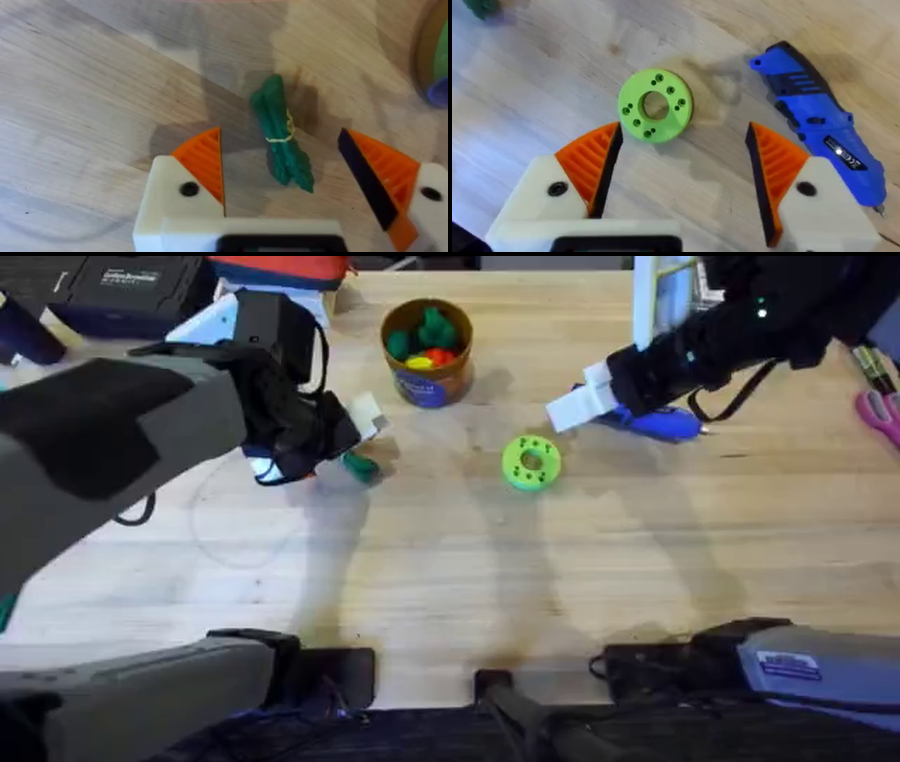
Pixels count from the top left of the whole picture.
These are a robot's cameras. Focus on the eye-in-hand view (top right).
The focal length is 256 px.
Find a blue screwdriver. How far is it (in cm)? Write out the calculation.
Location: (816, 133)
Endpoints: (765, 51), (884, 199)
Apparent span = √((884 - 765)² + (199 - 51)²) = 190 px
Actual span ≈ 18.5 cm
Distance = focal length · actual span / apparent span = 256 · 18.5 / 190 = 24.9 cm
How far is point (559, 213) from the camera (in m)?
0.104
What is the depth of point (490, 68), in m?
0.353
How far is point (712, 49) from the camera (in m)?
0.303
